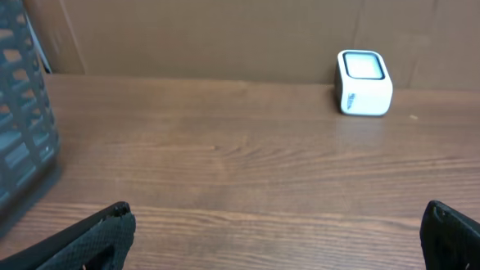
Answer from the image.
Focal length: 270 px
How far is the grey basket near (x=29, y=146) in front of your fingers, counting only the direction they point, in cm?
17.1
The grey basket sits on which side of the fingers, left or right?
left
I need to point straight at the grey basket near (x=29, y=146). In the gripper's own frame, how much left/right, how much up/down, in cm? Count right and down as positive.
(-24.9, 7.4)
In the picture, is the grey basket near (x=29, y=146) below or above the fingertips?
above
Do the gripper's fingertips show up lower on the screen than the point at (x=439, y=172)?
yes
